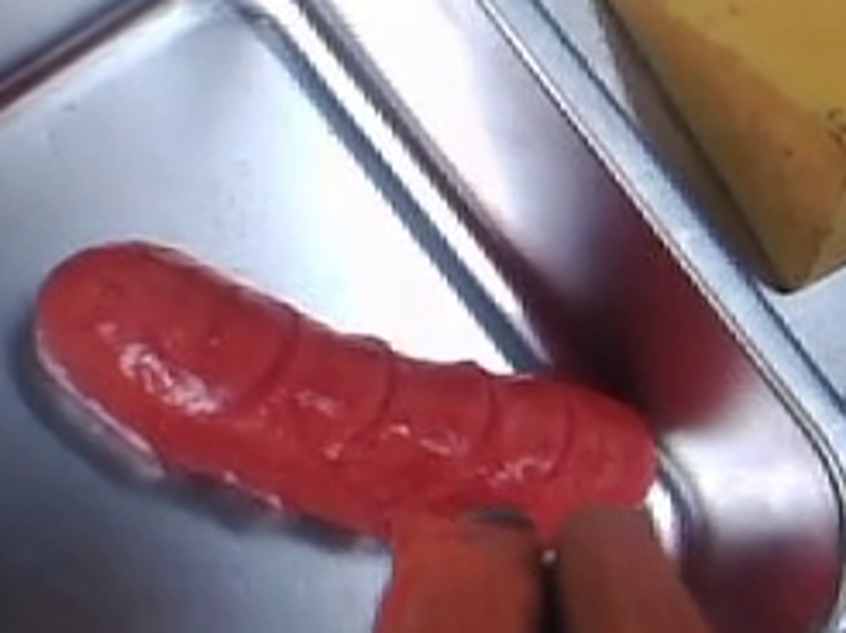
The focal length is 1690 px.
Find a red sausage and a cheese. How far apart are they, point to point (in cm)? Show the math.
Red sausage: pixel (208, 373), depth: about 23.5 cm
Cheese: pixel (833, 91), depth: about 25.8 cm
Difference across the image: about 10.0 cm
Depth difference = 25.8 - 23.5 = 2.3 cm
Distance = sqrt(difference across the image^2 + depth difference^2) = sqrt(10.0^2 + 2.3^2) = 10.3 cm
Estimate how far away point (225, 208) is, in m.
0.27
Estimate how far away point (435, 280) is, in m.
0.27
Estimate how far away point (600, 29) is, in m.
0.29
